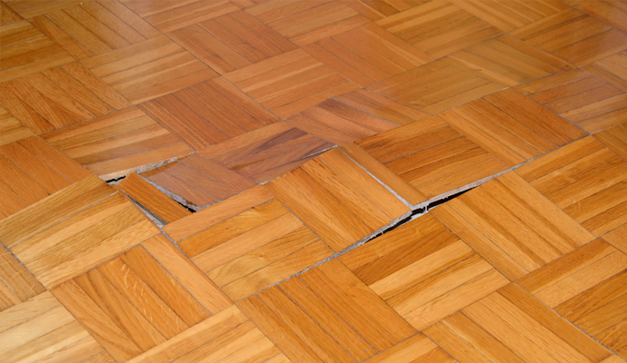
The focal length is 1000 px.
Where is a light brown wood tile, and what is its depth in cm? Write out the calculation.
Location: (512, 225)
Endpoints: (431, 210), (591, 240)
Apparent span = √((591 − 431)² + (240 − 210)²) = 163 px
True span ≈ 17.4 cm
Distance = focal length × true span / apparent span = 1000 × 17.4 / 163 = 106.7 cm
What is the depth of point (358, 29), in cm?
138.6
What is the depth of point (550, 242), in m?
1.051
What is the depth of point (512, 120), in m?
1.206
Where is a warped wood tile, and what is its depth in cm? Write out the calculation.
Location: (247, 242)
Endpoints: (164, 230), (331, 251)
Apparent span = √((331 − 164)² + (251 − 230)²) = 168 px
True span ≈ 17.7 cm
Distance = focal length × true span / apparent span = 1000 × 17.7 / 168 = 105.4 cm
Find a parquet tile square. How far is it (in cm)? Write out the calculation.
Location: (422, 270)
Endpoints: (341, 256), (504, 285)
Apparent span = √((504 − 341)² + (285 − 256)²) = 166 px
True span ≈ 17.0 cm
Distance = focal length × true span / apparent span = 1000 × 17.0 / 166 = 102.4 cm
